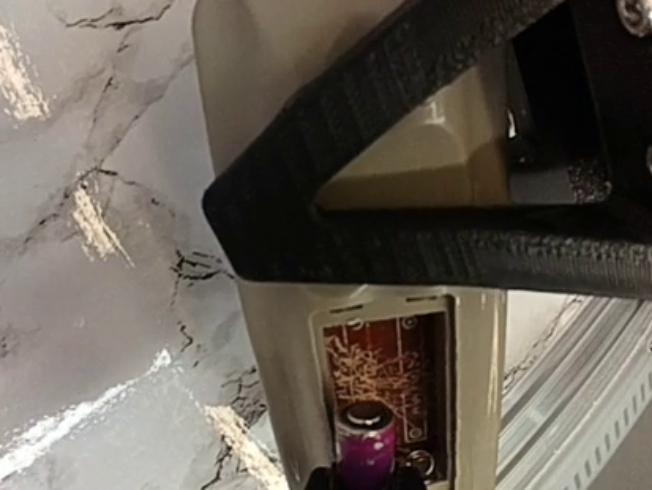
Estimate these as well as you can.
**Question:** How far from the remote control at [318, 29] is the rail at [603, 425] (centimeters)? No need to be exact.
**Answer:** 30 centimetres

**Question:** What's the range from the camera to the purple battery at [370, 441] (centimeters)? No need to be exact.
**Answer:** 8 centimetres

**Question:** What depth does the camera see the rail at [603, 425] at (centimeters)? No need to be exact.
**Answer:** 28 centimetres

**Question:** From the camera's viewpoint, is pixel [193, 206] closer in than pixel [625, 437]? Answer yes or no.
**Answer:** yes

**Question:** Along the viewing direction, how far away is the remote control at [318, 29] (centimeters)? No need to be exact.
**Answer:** 7 centimetres

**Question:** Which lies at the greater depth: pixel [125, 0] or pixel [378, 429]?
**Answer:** pixel [125, 0]

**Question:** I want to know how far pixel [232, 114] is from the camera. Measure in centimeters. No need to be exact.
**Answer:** 8 centimetres

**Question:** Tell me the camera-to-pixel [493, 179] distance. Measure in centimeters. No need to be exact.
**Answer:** 8 centimetres

